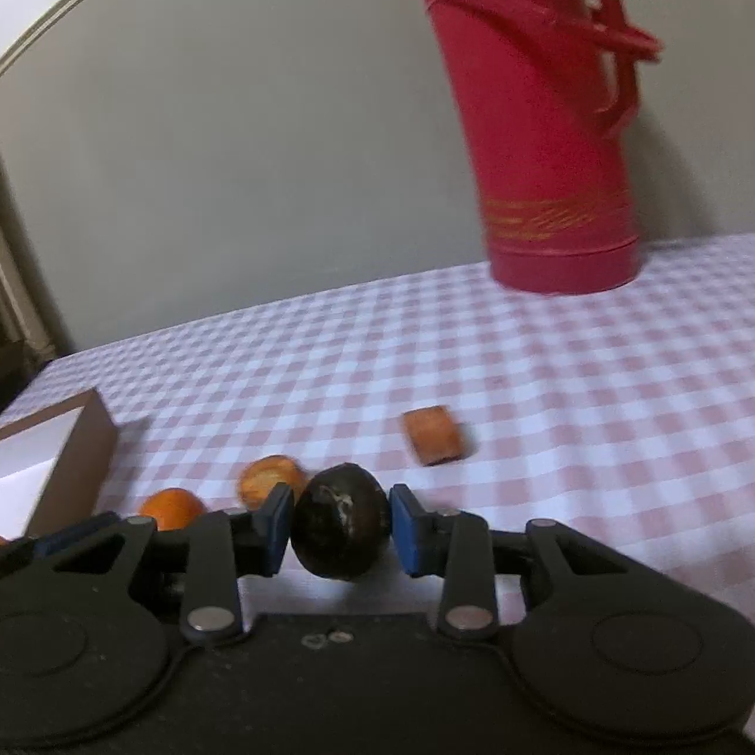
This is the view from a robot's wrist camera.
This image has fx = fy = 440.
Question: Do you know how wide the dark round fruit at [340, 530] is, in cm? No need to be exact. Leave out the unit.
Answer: 3

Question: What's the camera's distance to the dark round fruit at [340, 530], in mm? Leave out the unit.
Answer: 124

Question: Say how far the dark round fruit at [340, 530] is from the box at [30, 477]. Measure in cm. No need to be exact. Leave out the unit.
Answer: 32

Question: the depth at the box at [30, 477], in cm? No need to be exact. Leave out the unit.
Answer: 30

